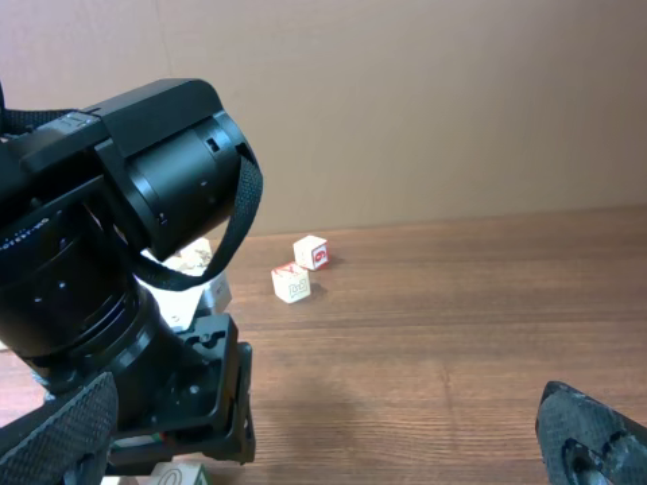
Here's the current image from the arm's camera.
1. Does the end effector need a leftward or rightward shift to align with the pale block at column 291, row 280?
left
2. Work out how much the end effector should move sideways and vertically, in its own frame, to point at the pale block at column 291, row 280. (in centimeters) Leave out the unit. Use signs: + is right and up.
(-4.0, -16.0)
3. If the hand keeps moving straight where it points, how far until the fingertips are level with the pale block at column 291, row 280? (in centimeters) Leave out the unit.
33.3
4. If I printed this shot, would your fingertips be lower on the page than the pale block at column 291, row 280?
yes
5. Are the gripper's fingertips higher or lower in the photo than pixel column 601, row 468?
higher
